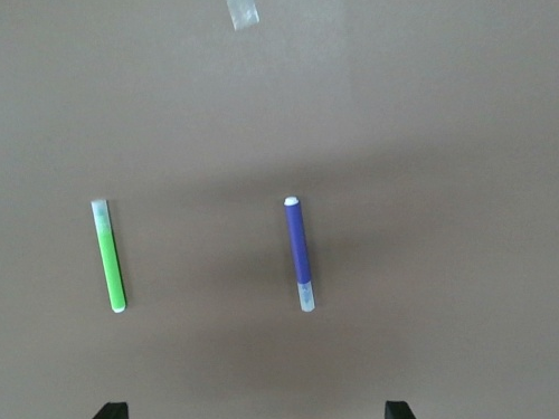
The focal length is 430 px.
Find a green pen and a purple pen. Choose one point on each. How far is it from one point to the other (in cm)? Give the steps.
Green pen: at (111, 256), depth ≈ 47.6 cm
Purple pen: at (301, 254), depth ≈ 46.7 cm
Difference in the image plane ≈ 20.9 cm
Depth difference = 47.6 − 46.7 = 0.9 cm
Total distance = √(difference in the image plane² + depth difference²) = √(20.9² + 0.9²) = 20.9 cm
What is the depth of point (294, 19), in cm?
38.9
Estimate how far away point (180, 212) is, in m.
0.464
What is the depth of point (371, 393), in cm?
54.0
